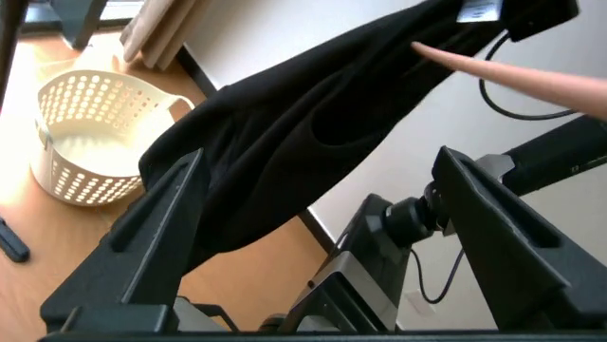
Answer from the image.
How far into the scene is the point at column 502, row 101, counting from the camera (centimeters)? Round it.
114 centimeters
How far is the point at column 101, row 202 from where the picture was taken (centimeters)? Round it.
102 centimeters
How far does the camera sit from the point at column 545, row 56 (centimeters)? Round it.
103 centimeters
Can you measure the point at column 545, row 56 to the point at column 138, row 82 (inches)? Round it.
54 inches
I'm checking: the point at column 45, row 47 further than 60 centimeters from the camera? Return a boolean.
true
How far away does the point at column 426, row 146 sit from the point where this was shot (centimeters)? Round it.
135 centimeters
